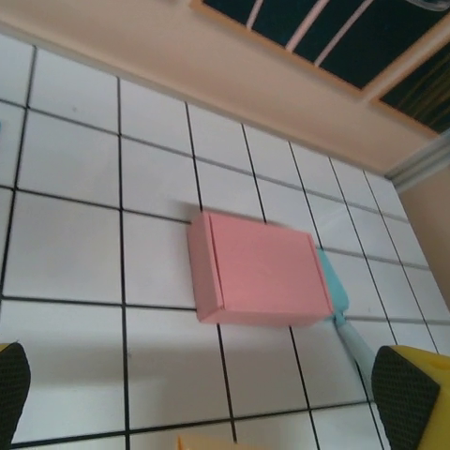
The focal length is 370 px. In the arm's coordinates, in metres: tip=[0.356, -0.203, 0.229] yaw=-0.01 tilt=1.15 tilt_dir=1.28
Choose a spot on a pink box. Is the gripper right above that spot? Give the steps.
Pink box: pixel (258, 276)
Where the gripper would land: (24, 436)
Gap right in the image: about 0.178 m
Gap up in the image: about 0.149 m
Image right, in the arm's axes = (cos(yaw), sin(yaw)) = (cos(-0.01), sin(-0.01)) = (1.000, -0.010)
Image up, in the arm's axes = (-sin(yaw), cos(yaw)) = (0.010, 1.000)
Move = gap right * image right + gap up * image up = 0.178 * (1.000, -0.010) + 0.149 * (0.010, 1.000) = (0.179, 0.147) m
Goal = tip + move = (0.356, -0.203) + (0.179, 0.147) = (0.535, -0.056) m
Length of the move = sqrt(0.179^2 + 0.147^2) = 0.232 m
Lined up (within 0.02 m)? 0.232 >= 0.02, so no
